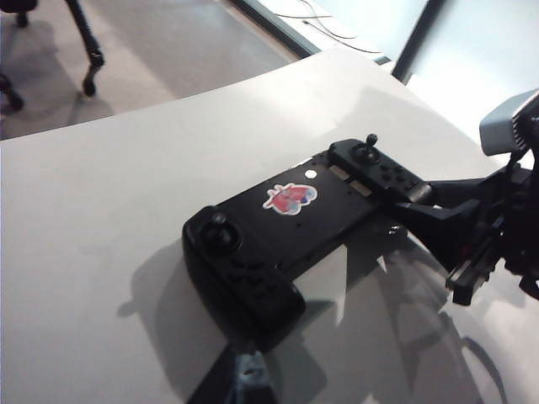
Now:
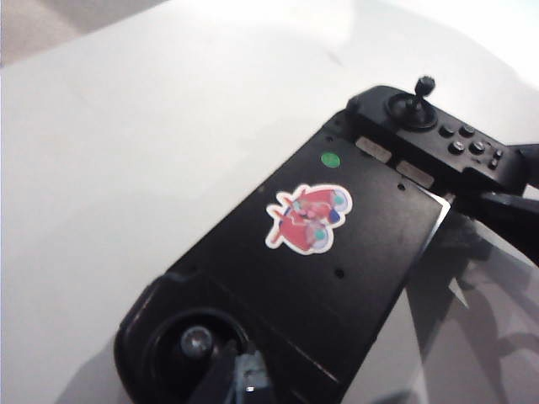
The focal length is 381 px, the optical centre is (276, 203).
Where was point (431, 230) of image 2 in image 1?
[360, 215]
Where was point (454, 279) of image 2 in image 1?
[382, 256]
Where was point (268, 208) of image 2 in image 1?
[268, 190]
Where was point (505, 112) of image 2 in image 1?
[459, 170]
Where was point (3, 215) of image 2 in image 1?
[138, 177]
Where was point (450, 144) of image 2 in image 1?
[385, 174]
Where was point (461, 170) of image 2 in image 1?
[386, 188]
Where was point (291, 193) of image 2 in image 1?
[283, 186]
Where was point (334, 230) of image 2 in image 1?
[302, 206]
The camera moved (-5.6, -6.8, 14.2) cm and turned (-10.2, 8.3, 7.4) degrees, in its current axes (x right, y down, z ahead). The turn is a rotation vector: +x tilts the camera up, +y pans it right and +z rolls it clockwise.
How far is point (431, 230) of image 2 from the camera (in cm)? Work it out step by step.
In image 1: (360, 215)
Lens distortion: small
Without the rotation = (360, 215) rotated by (10.2, -8.3, -7.4) degrees = (301, 140)
Parallax in x = 301 − 431 = -130 px
Pixels from centre = 301 − 276 = 25 px
Depth = (focal length × move right − pixels from centre × move ahead) / parallax = (381 × (-5.6) − 25 × 14.2) / (-130) = (-2133.6 − 355) / (-130) = -2488.6 / (-130) = 19.1 cm
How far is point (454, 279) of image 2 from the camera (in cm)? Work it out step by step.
In image 1: (382, 256)
Lens distortion: small
Without the rotation = (382, 256) rotated by (10.2, -8.3, -7.4) degrees = (325, 177)
Parallax in x = 325 − 454 = -129 px
Pixels from centre = 325 − 276 = 49 px
Depth = (focal length × move right − pixels from centre × move ahead) / parallax = (381 × (-5.6) − 49 × 14.2) / (-129) = (-2133.6 − 695.8) / (-129) = -2829.4 / (-129) = 21.9 cm
